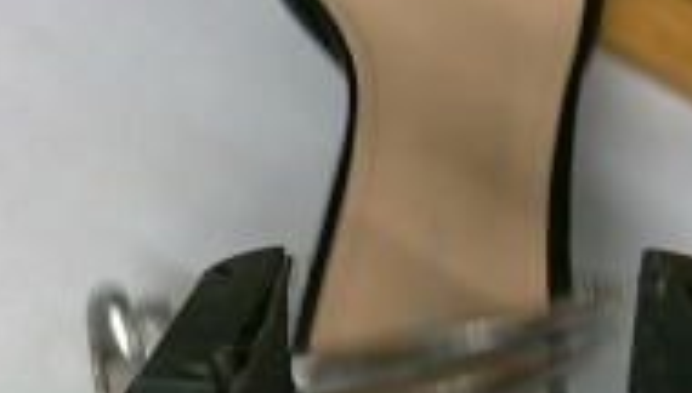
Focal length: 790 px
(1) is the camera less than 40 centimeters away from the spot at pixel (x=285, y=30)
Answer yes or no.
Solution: Yes
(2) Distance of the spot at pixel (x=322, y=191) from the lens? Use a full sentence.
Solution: The estimated depth of the spot at pixel (x=322, y=191) from the camera is 20.8 centimeters.
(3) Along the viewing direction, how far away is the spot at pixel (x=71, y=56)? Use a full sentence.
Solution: In camera coordinates, the spot at pixel (x=71, y=56) has a depth of 22.6 centimeters.
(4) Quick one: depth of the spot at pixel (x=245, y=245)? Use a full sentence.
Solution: The spot at pixel (x=245, y=245) sits 20.7 centimeters from the camera.
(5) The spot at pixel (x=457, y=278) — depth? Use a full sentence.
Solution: Along the camera's viewing axis, the spot at pixel (x=457, y=278) is 14.2 centimeters out.
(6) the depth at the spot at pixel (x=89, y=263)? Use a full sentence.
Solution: The range from the camera to the spot at pixel (x=89, y=263) is 20.9 centimeters.
